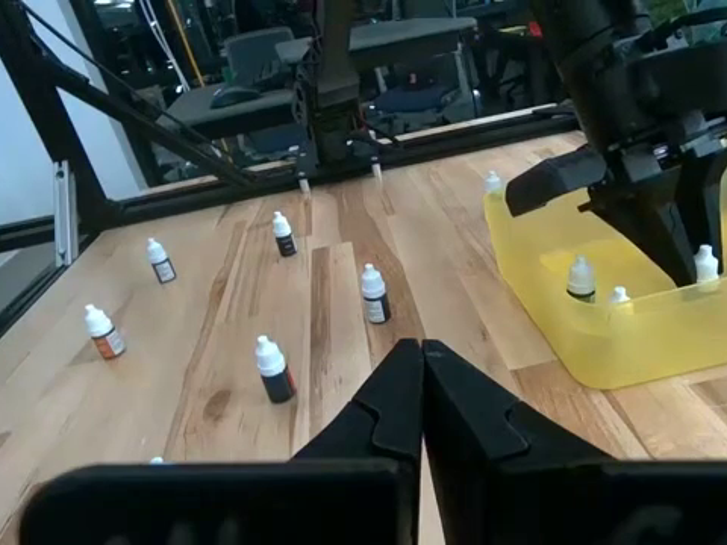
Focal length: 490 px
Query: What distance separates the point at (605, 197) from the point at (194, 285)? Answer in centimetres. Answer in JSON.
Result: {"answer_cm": 38.8}
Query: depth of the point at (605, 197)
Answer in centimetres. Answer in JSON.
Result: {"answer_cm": 29.4}
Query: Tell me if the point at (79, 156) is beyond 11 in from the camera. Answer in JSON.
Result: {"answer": true}
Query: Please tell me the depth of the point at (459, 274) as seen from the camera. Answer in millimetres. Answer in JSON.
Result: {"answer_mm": 421}
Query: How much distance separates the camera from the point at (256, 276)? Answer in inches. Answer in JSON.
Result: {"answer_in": 19.6}
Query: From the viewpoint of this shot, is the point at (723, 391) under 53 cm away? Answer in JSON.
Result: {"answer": true}
